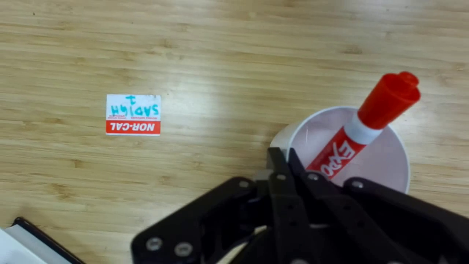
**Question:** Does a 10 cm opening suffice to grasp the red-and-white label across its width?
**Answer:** Yes

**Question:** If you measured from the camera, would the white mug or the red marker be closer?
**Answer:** The red marker

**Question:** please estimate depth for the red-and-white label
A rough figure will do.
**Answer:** 25 cm

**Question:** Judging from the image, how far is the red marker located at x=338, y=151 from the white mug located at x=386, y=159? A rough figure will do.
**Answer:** 5 cm

